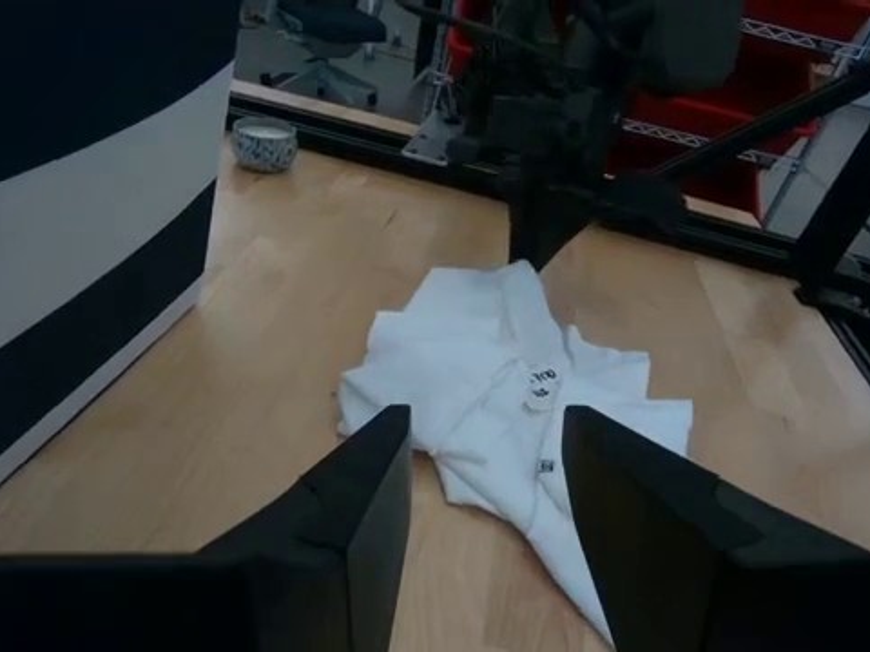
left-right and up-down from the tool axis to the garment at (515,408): right 3 centimetres, down 10 centimetres
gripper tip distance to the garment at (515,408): 22 centimetres
